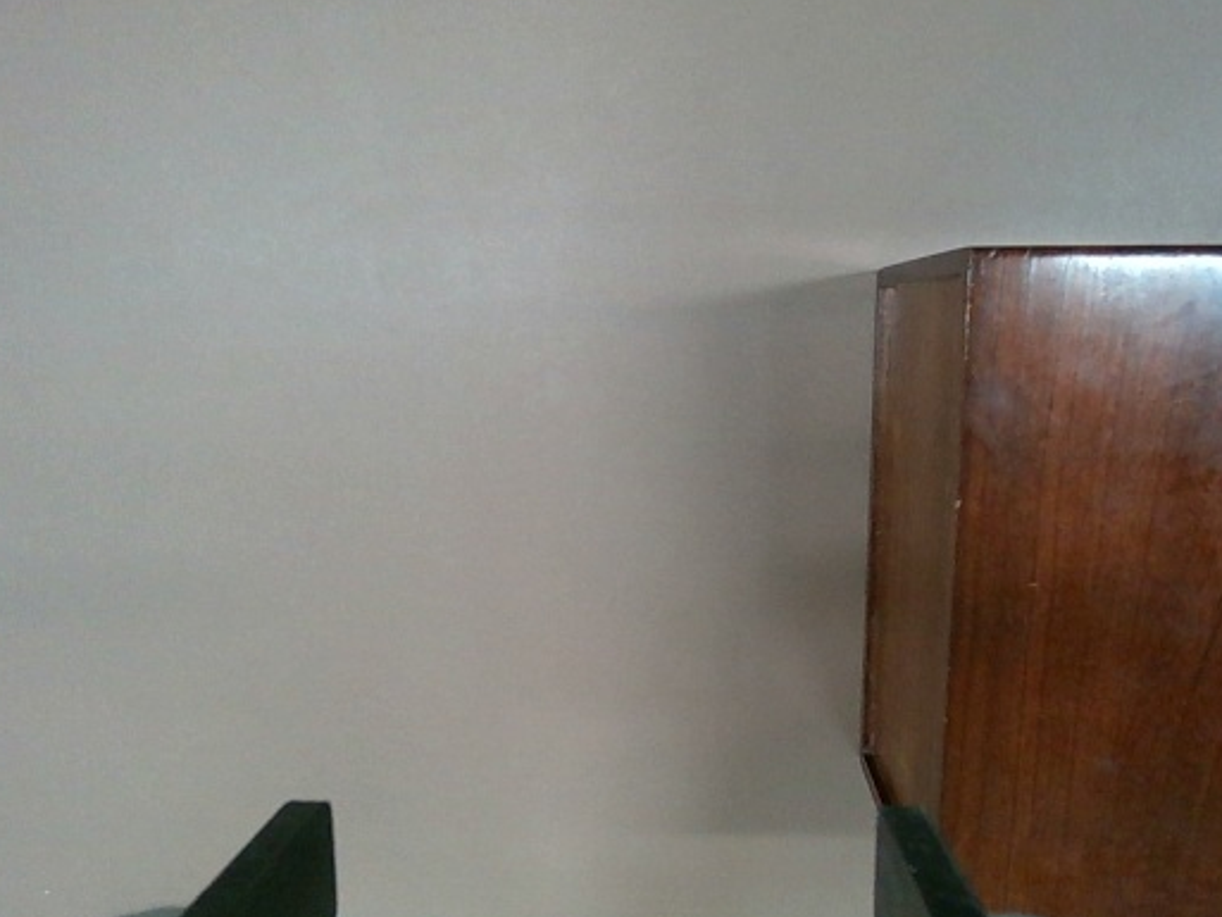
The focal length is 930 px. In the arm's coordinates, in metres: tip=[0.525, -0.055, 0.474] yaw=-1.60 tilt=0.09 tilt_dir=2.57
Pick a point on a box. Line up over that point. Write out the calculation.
Box: at (1177, 601)
Going straight down, the gripper lands at: (678, 484)
Gap right in the image ≈ 0.235 m
Gap up in the image ≈ -0.030 m
Image right, in the arm's axes = (cos(yaw), sin(yaw)) = (cos(-1.60), sin(-1.60)) = (-0.029, -1.000)
Image up, in the arm's axes = (-sin(yaw), cos(yaw)) = (1.000, -0.029)
Move = gap right · image right + gap up · image up = 0.235 · (-0.029, -1.000) + (-0.030) · (1.000, -0.029) = (-0.037, -0.234) m
Target = tip + move = (0.525, -0.055) + (-0.037, -0.234) = (0.488, -0.289) m
Length of the move = √((-0.037)² + (-0.234)²) = 0.237 m
Already lined up (within 0.02 m)? 0.237 ≥ 0.02, so no
